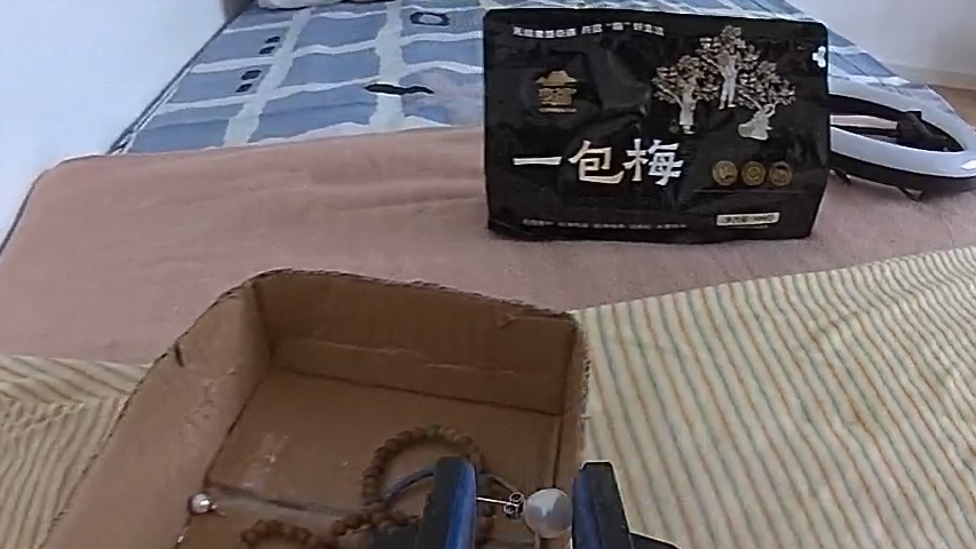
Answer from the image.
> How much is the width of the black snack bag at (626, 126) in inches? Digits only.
5.9
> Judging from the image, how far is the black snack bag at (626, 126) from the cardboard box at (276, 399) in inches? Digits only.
10.7
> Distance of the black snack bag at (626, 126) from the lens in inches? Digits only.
17.5
